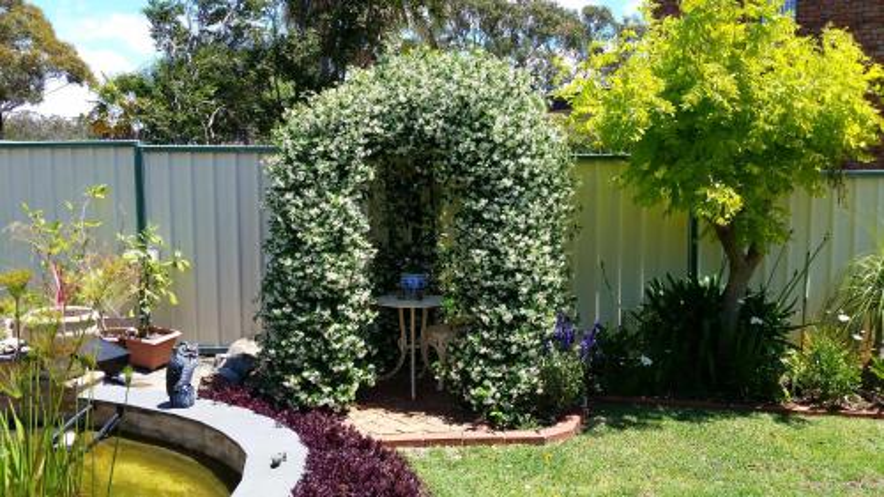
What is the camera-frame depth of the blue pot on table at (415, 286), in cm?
654.7
